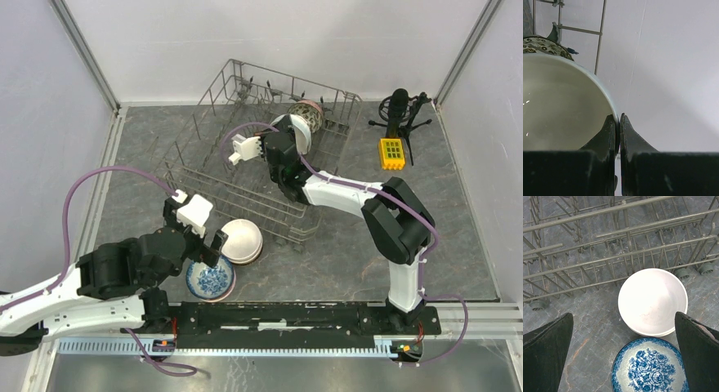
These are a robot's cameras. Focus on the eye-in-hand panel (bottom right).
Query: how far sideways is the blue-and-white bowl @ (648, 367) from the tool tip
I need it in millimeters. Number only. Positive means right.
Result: 43
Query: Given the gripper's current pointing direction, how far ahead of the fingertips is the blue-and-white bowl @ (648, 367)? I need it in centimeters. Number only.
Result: 1.6
